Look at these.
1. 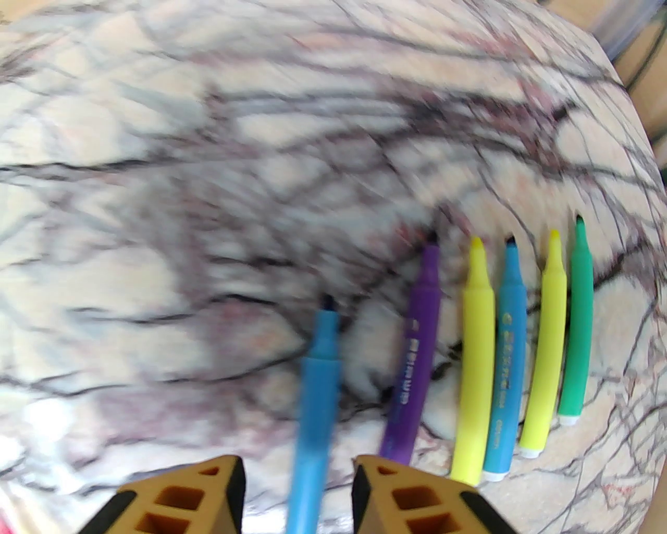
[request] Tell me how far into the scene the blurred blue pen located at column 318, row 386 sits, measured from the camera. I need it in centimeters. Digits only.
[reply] 13.3
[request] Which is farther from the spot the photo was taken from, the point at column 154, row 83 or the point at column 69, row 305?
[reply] point at column 154, row 83
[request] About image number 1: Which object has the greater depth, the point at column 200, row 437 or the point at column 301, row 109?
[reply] point at column 301, row 109
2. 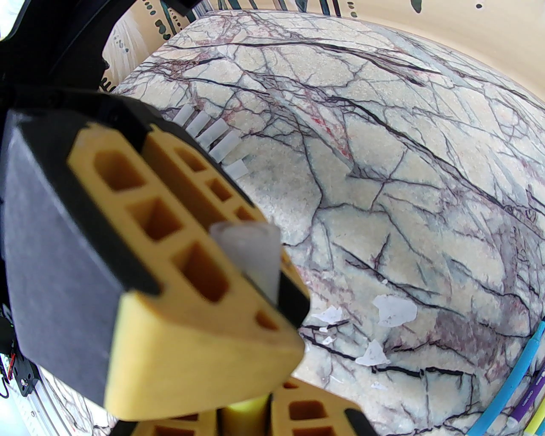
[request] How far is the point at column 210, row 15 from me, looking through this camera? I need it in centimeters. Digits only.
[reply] 51.6
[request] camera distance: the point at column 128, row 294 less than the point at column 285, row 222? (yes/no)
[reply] Yes.
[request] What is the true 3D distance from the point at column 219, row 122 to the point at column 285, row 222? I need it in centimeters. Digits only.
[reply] 14.8
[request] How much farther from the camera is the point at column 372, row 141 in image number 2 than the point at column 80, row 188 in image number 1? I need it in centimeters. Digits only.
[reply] 8.8
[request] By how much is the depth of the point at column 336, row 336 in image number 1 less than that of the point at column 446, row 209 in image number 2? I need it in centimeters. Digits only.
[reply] 4.7
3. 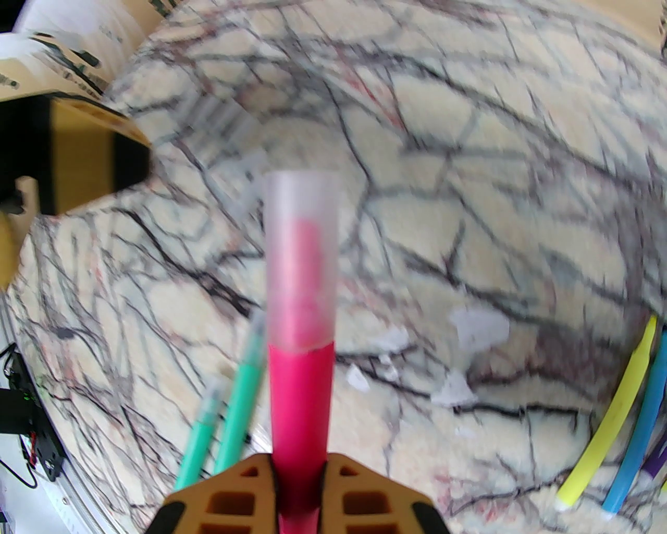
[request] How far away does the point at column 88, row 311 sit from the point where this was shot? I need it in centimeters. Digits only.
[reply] 30.9
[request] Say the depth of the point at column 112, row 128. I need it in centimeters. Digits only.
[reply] 11.9
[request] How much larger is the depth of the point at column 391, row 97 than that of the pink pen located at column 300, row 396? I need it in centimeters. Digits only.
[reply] 15.7
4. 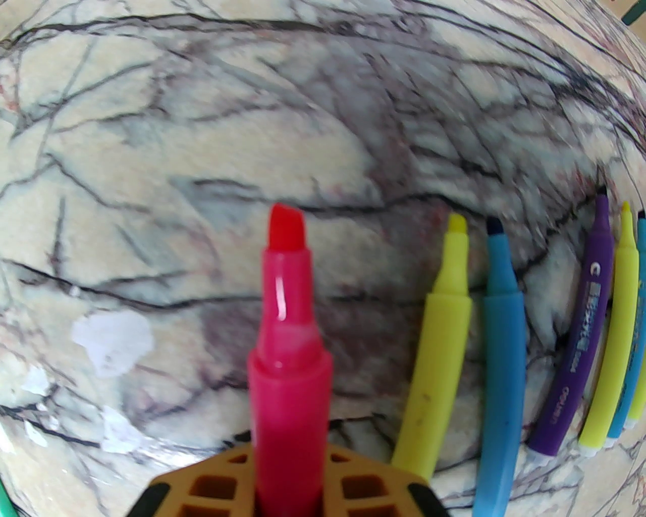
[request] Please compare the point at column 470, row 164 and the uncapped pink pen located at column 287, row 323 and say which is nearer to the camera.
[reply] uncapped pink pen located at column 287, row 323
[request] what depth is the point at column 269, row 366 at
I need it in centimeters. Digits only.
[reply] 5.4
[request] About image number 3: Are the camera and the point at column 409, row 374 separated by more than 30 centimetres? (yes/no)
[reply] No.
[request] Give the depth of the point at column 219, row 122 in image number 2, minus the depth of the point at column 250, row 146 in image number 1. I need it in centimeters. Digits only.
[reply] 15.0
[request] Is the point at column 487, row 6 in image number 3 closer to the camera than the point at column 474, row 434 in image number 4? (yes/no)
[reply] No.
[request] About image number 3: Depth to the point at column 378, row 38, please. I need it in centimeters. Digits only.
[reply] 24.9
